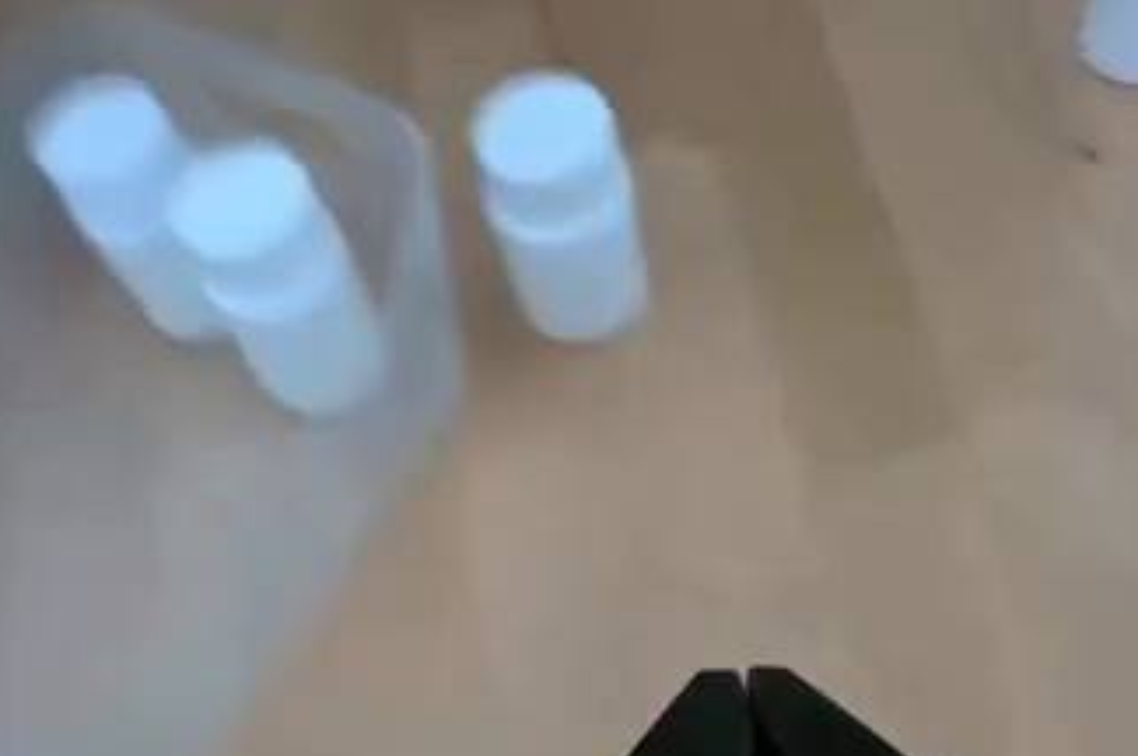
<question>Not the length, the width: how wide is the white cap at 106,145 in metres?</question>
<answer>0.034 metres</answer>
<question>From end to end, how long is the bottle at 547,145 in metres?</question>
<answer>0.075 metres</answer>
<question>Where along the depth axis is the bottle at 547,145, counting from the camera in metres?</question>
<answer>0.285 metres</answer>
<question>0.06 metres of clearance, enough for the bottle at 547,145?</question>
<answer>yep</answer>
